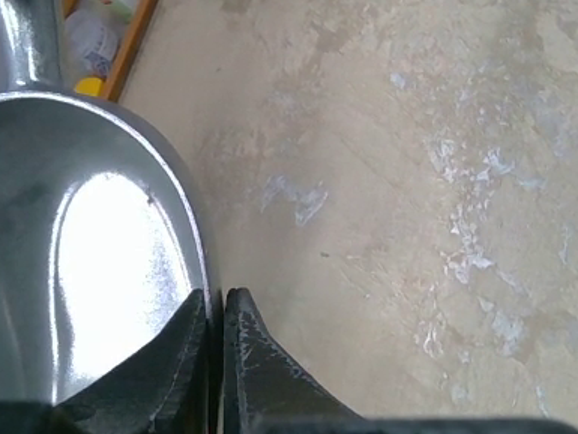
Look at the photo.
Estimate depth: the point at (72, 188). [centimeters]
Approximately 15.6 centimeters.
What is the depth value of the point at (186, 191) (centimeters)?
13.5 centimeters or so.
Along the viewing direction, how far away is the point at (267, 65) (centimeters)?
It's roughly 50.9 centimeters from the lens.
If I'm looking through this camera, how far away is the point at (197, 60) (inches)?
It's about 22.1 inches away.
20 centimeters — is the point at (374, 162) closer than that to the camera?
No
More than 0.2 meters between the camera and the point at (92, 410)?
No
